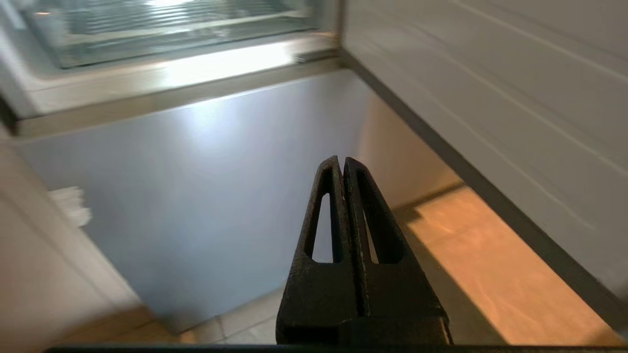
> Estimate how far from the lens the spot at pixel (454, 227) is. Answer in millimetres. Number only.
1274
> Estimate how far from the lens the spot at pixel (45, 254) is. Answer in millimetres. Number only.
715
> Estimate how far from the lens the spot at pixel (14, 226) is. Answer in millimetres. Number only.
637
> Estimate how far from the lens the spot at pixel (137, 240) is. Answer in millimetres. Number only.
659
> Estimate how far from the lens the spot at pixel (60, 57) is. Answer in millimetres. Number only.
470
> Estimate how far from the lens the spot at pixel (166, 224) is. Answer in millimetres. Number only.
663
